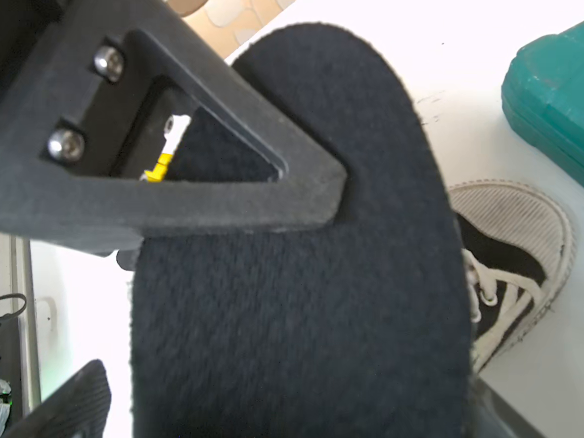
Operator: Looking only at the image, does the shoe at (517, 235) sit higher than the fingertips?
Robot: Yes.
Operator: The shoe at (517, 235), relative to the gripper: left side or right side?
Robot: Right.
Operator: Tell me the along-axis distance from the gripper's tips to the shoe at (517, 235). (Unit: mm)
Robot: Approx. 108 mm.
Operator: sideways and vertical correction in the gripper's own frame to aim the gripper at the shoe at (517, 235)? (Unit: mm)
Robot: Right: 154 mm and down: 24 mm.
